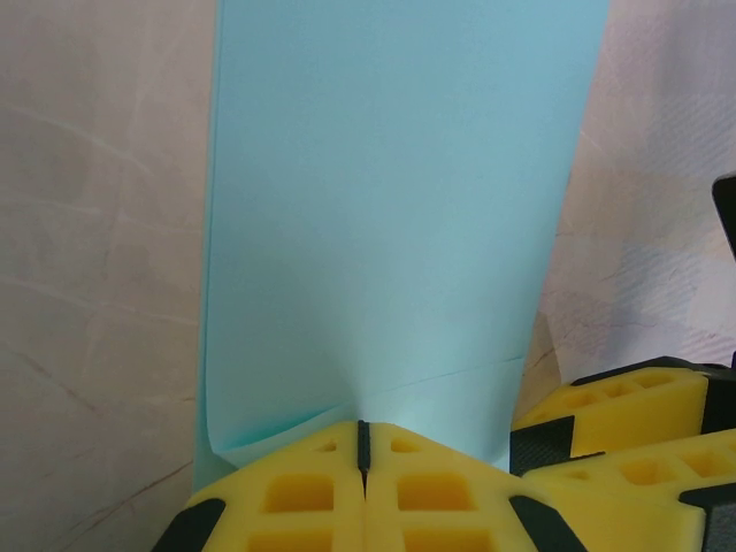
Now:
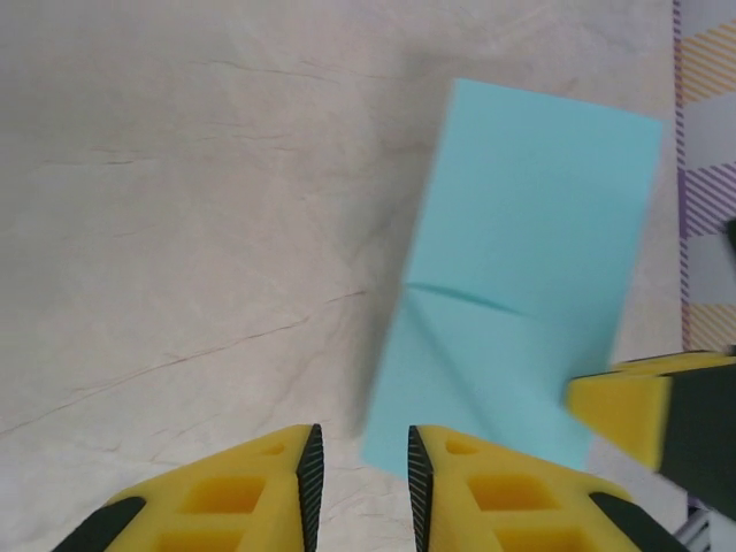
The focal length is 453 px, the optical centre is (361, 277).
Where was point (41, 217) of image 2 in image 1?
out of view
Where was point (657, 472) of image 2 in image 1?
moved
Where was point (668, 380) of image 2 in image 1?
moved
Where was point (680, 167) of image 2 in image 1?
out of view
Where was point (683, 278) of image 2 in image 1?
out of view
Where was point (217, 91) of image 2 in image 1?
out of view
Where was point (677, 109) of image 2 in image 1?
out of view
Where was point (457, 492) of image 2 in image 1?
on the gripper
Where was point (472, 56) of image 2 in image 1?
out of view
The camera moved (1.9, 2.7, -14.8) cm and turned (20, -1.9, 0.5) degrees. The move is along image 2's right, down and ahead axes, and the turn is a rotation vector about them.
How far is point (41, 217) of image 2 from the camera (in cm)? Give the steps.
In image 1: out of view, so can't triangulate
Estimated depth ≈ 15.5 cm
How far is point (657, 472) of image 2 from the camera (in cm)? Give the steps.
In image 1: it moved, so can't triangulate
Estimated depth ≈ 15.9 cm
